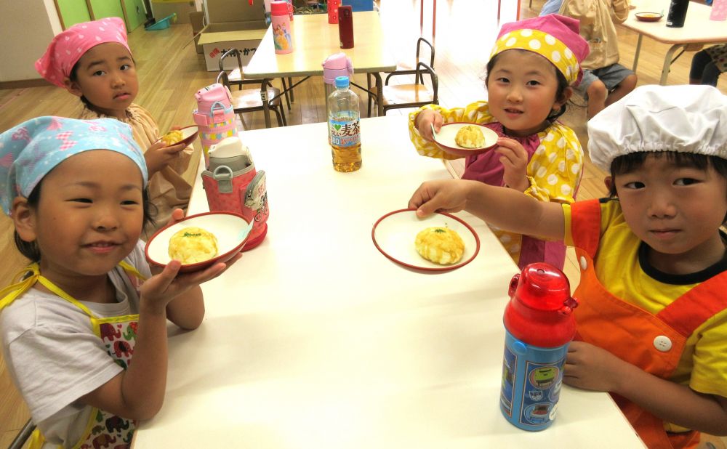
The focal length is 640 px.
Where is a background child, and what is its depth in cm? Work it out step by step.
Position in the image: (523, 121)
Opposite edges: (514, 259), (529, 19)
Size in the image = √((529 - 514)² + (259 - 19)²) = 240 px
Real size ≈ 49.4 cm
Depth = focal length · real size / size in the image = 640 · 49.4 / 240 = 131.7 cm
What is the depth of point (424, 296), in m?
1.013
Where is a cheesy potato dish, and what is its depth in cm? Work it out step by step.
Position in the image: (193, 245)
Opposite edges: (169, 247), (217, 244)
Size in the image = √((217 - 169)² + (247 - 244)²) = 48 px
Real size ≈ 7.0 cm
Depth = focal length · real size / size in the image = 640 · 7.0 / 48 = 93.3 cm
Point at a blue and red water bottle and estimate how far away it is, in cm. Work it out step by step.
Position in the image: (535, 344)
Opposite edges: (526, 429), (544, 263)
Size in the image = √((544 - 526)² + (429 - 263)²) = 167 px
Real size ≈ 18.9 cm
Depth = focal length · real size / size in the image = 640 · 18.9 / 167 = 72.4 cm
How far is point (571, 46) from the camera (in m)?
1.299
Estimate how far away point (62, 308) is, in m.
0.902
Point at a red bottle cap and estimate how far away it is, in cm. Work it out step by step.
Position in the image: (541, 306)
Opposite edges: (535, 263), (546, 346)
Size in the image = √((546 - 535)² + (346 - 263)²) = 84 px
Real size ≈ 9.4 cm
Depth = focal length · real size / size in the image = 640 · 9.4 / 84 = 71.6 cm
